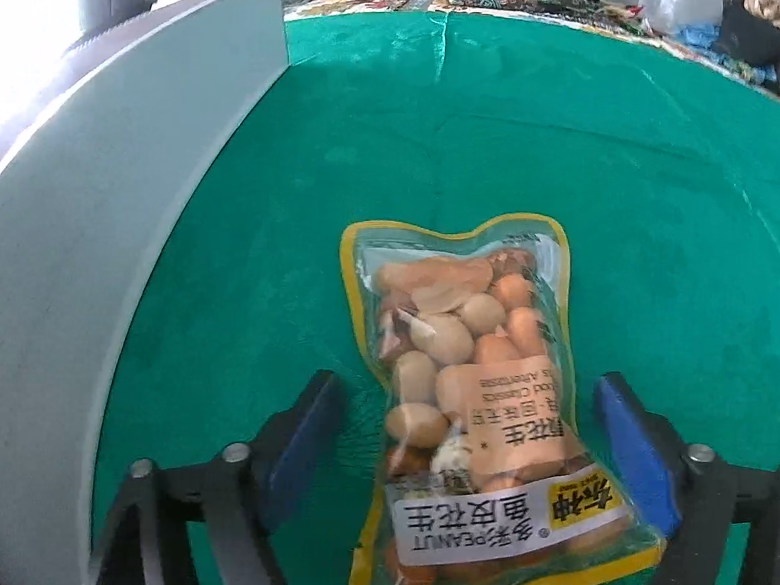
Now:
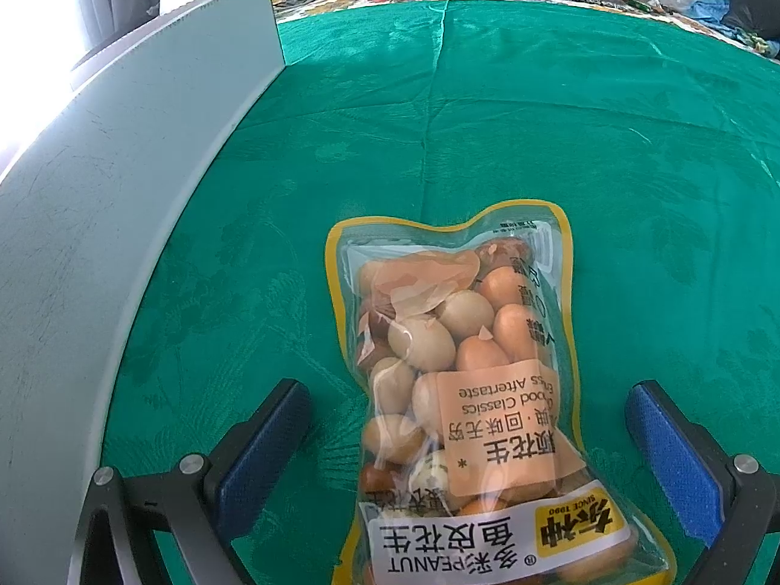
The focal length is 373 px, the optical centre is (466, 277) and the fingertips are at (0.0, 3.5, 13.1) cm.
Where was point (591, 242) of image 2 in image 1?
[585, 255]
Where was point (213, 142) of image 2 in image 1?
[218, 137]
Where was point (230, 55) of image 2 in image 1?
[239, 51]
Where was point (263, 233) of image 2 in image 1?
[273, 230]
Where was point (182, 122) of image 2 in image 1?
[191, 115]
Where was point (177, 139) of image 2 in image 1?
[185, 130]
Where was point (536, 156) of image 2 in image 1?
[536, 174]
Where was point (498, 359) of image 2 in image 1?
[512, 354]
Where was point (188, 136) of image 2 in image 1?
[196, 128]
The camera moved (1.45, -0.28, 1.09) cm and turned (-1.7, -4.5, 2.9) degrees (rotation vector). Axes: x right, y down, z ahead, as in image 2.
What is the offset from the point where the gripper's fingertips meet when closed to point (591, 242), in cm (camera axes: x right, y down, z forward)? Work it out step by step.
Same point in image 1: (585, 255)
Lens distortion: small
Corrected for the turn = (585, 255) rotated by (1.7, 4.5, -2.9) degrees = (617, 236)
Parallax in x = 617 − 591 = 26 px
Pixels from centre = 617 − 466 = 151 px
Depth = (focal length × move right − pixels from centre × move ahead) ÷ parallax = (373 × 1.45 − 151 × 1.09) ÷ 26 = (540.85 − 164.59) ÷ 26 = 376.26 ÷ 26 = 14.5 cm
Right of the camera ≈ 5.1 cm
Down from the camera ≈ -1.4 cm
Offset = (right, down, depth) − fingertips = (5.1, -1.4, 14.5) − (0.0, 3.5, 13.1) = (5.1, -4.9, 1.4) cm
Is that point where the fingertips would close? no
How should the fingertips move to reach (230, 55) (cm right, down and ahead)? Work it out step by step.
Same point in image 1: (239, 51)
Lens distortion: too large to triangulate
Depth ≈ 18.8 cm
Right of the camera ≈ -16.6 cm
Down from the camera ≈ -15.7 cm
Offset = (right, down, depth) − fingertips = (-16.6, -15.7, 18.8) − (0.0, 3.5, 13.1) = (-16.6, -19.2, 5.7) cm
Is that point where the fingertips would close? no
